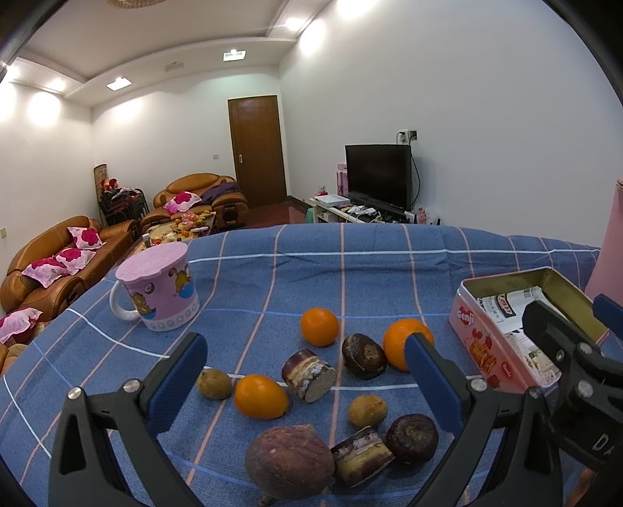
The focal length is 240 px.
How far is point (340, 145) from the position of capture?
2.295 metres

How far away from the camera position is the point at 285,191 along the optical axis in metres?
4.360

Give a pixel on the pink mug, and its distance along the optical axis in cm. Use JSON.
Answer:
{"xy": [160, 291], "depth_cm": 23.0}

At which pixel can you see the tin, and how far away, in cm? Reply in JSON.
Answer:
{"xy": [479, 339], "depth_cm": 16.6}

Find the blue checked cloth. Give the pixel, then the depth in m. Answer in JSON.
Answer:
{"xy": [351, 281], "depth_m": 0.292}

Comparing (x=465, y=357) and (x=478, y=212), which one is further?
(x=478, y=212)

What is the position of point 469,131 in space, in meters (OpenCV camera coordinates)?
(0.918, -0.750, 0.929)

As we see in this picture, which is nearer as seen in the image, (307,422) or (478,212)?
(307,422)

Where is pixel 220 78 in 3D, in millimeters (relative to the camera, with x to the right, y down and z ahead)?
(-1490, -3325, 3051)

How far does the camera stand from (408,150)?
129.3 centimetres

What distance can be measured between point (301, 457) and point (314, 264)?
0.785 ft

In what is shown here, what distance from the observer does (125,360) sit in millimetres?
198

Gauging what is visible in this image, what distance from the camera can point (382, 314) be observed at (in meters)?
0.252

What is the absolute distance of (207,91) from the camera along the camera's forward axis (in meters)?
3.071

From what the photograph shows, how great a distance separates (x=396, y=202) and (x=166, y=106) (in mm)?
4054

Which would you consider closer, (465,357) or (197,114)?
(465,357)

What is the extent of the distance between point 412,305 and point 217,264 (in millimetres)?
276

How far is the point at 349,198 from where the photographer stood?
6.852 feet

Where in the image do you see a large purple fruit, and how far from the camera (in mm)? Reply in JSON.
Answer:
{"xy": [290, 462], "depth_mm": 88}

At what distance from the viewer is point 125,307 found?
0.907ft

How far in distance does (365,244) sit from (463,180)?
124.4 cm
